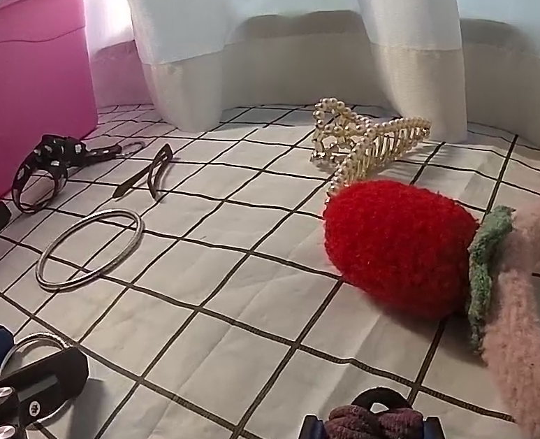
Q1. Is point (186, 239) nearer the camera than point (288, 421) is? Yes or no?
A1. no

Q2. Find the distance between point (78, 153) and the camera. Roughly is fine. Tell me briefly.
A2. 356 mm or so.

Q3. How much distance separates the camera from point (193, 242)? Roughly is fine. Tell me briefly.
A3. Estimated at 220 mm.

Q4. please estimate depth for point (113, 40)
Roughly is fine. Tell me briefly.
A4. Estimated at 488 mm.

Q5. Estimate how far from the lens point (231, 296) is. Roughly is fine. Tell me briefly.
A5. 179 mm from the camera.

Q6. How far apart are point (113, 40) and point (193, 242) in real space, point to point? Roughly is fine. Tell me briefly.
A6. My estimate is 398 mm.

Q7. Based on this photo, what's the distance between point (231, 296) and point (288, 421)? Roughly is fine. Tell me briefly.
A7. Close to 67 mm.

